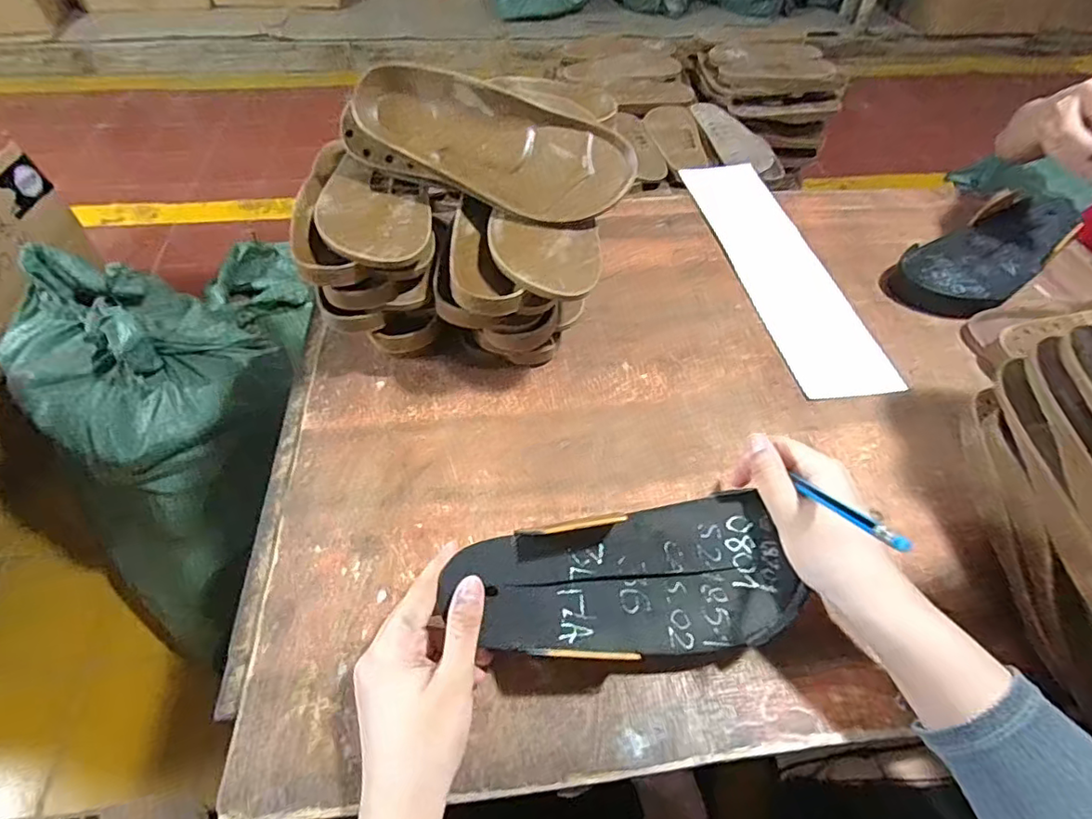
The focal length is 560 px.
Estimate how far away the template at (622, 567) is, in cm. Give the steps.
Edge pixels: (439, 615), (782, 549)
True size: about 22.0 cm
Size in the image = sqrt((782 - 439)^2 + (615 - 549)^2) = 349 px
Distance = focal length * true size / size in the image = 560 * 22.0 / 349 = 35.3 cm
